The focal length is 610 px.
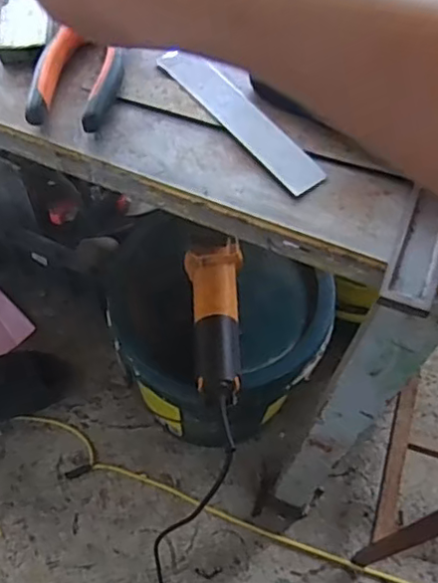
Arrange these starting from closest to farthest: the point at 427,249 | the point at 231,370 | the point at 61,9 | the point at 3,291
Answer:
1. the point at 61,9
2. the point at 427,249
3. the point at 231,370
4. the point at 3,291

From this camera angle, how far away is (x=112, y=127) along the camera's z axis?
1.321ft

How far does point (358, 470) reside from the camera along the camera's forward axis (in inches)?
41.95

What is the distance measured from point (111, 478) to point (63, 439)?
115 mm

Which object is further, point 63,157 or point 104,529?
point 104,529

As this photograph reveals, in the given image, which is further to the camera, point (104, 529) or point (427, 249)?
point (104, 529)

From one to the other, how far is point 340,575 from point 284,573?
93 millimetres

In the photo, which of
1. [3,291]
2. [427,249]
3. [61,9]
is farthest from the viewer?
[3,291]

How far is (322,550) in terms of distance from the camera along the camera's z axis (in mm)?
996

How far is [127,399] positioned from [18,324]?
266 mm

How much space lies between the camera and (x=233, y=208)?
37.2 centimetres

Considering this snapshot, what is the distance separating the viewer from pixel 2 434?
1058 mm

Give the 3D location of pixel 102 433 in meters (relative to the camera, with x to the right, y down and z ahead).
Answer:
(-0.209, 0.253, 1.066)

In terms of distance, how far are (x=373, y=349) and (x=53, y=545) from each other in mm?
718

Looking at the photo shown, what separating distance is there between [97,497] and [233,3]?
91.1cm

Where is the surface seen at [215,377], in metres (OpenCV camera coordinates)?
(-0.004, 0.103, 0.725)

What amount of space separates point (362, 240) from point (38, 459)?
84.5 centimetres

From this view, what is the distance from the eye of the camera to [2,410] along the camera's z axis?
1.067 m

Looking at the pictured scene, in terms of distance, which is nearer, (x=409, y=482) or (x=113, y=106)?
(x=113, y=106)

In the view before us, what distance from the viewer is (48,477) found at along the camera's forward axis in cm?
102.1

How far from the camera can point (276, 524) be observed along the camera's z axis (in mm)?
1013

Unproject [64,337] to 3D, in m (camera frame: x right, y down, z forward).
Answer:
(-0.299, 0.090, 1.162)

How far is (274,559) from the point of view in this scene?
97.6 centimetres
